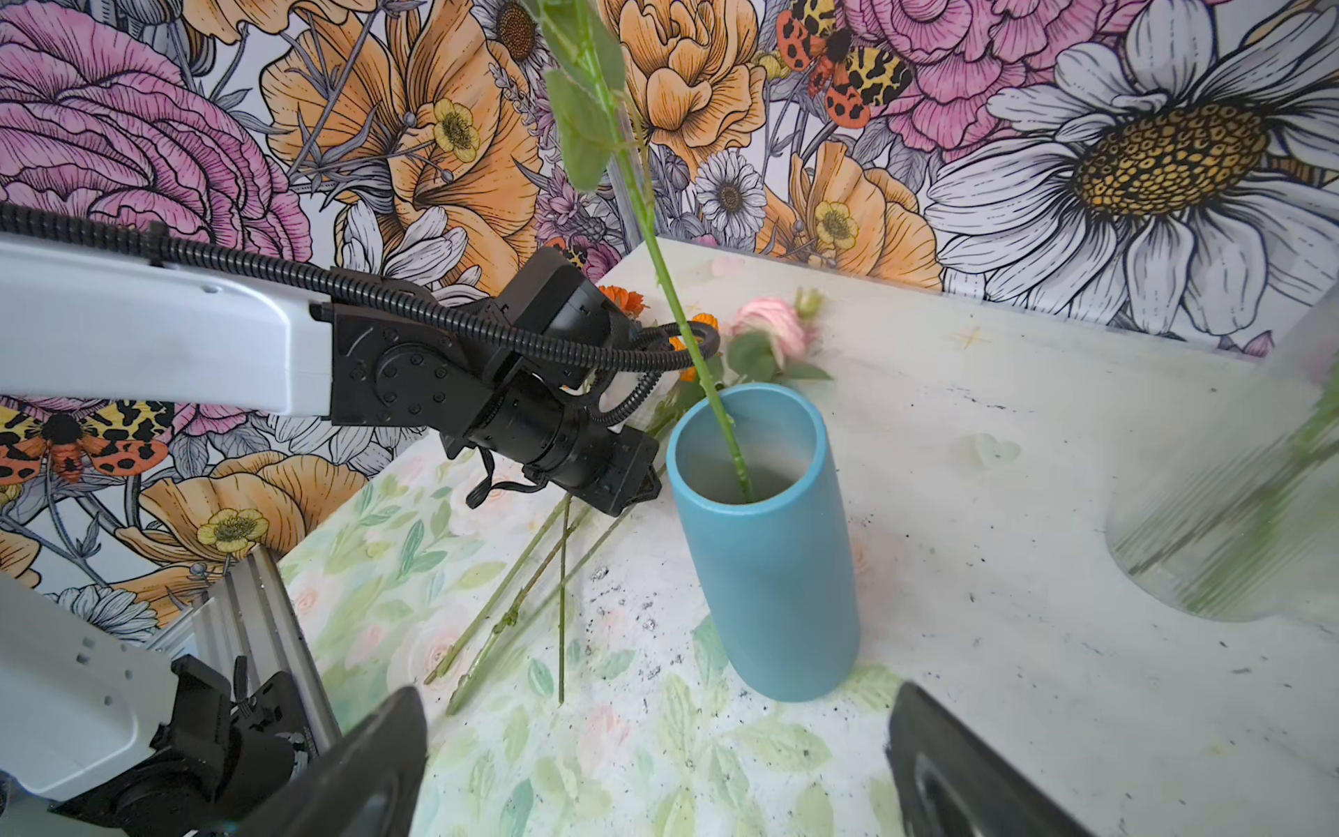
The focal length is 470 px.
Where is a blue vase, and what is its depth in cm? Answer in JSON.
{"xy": [769, 550], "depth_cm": 19.9}
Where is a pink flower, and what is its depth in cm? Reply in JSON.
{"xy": [769, 315], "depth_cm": 50.7}
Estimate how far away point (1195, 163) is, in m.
0.358
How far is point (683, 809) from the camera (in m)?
0.314
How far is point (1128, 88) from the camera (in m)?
0.357
